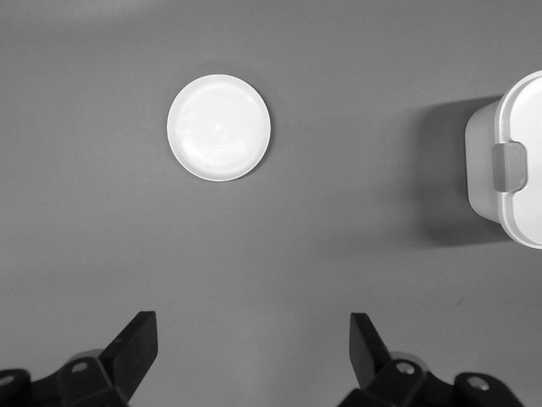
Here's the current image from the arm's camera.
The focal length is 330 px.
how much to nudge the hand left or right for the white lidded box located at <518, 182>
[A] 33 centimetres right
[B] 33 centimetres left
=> A
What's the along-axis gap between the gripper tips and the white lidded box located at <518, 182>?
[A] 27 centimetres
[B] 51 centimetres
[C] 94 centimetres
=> A
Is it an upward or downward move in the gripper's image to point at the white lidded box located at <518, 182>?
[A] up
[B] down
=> A
